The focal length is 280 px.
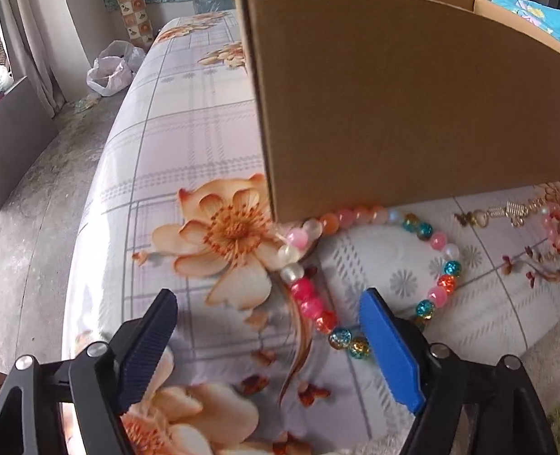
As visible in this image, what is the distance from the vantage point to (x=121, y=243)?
0.134m

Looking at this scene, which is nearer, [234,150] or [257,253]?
[257,253]

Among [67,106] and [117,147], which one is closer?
[117,147]

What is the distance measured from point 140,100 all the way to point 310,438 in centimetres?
28.9

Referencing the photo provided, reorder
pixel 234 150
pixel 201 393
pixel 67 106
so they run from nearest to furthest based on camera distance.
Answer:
1. pixel 201 393
2. pixel 234 150
3. pixel 67 106

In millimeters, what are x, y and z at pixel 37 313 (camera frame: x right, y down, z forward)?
(-675, 246, 536)

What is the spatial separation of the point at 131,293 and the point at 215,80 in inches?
8.26

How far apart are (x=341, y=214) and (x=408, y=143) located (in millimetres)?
48

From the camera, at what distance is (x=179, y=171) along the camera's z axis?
16.3 centimetres

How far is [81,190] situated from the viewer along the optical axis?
2.541 ft

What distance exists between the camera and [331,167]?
0.362 ft

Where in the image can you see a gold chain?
(496, 211)

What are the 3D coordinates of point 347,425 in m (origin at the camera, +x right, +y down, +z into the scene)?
(0.027, 0.077, 0.086)

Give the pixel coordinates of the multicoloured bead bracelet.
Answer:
(355, 272)

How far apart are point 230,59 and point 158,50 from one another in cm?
15.0

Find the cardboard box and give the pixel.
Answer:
(410, 100)

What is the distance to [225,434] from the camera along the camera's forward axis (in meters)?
0.084

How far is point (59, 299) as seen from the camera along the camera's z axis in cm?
56.2

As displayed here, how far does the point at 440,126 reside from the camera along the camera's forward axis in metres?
0.096

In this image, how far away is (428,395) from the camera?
0.056m
